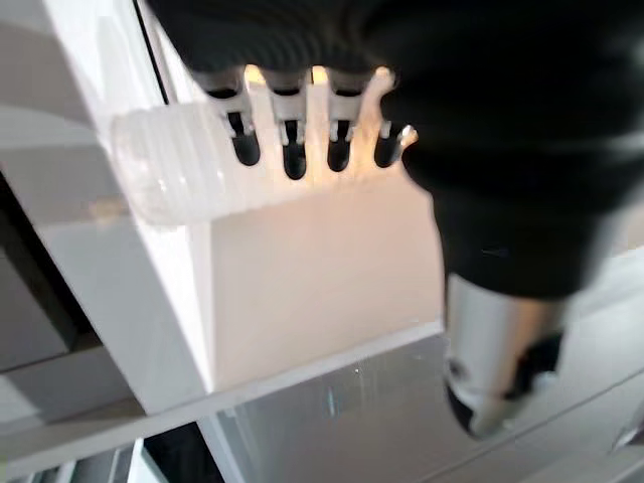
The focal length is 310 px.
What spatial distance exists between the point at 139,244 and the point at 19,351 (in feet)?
0.33

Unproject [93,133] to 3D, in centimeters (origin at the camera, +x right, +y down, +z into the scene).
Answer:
(-9.3, -5.0, 12.5)

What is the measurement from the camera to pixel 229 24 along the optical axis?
62mm

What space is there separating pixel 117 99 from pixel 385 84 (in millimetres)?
137

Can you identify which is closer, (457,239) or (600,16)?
(600,16)

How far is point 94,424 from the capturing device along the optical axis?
0.649 ft

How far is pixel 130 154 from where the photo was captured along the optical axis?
0.14m

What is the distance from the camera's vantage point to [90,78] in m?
0.13

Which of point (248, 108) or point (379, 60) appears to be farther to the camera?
point (248, 108)

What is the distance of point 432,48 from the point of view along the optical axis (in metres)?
0.05

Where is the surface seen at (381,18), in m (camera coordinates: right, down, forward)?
(0.008, -0.038, 0.050)

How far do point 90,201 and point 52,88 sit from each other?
44 mm

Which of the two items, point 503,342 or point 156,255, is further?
point 156,255

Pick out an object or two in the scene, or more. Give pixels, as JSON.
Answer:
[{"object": "ribbed clear bottle", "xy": [175, 166]}]

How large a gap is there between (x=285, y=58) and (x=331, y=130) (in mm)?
77

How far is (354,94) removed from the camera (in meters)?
0.12

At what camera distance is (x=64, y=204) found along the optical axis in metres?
0.13

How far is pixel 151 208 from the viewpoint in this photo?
0.480ft
